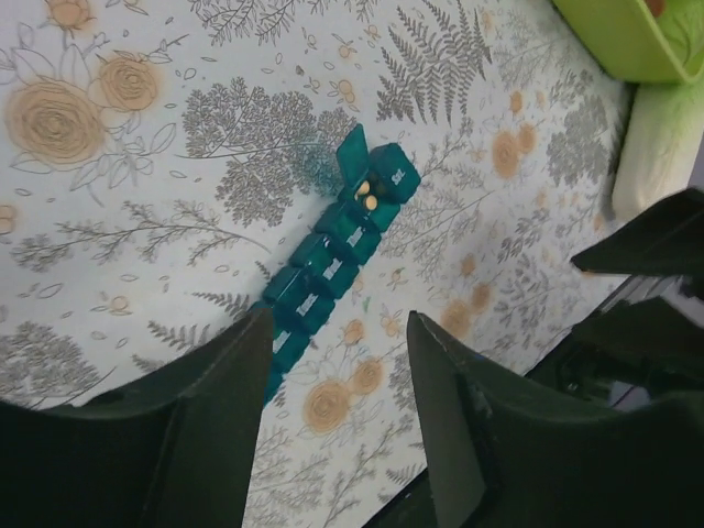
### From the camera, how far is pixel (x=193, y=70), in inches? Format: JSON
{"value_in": 9.5}

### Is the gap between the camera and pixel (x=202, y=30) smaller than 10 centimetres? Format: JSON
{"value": false}

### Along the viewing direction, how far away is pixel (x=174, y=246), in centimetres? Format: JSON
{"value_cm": 24.1}

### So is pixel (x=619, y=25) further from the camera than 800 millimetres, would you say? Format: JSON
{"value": false}

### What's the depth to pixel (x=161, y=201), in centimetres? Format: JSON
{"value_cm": 23.6}

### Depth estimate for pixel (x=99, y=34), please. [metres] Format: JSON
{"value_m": 0.212}

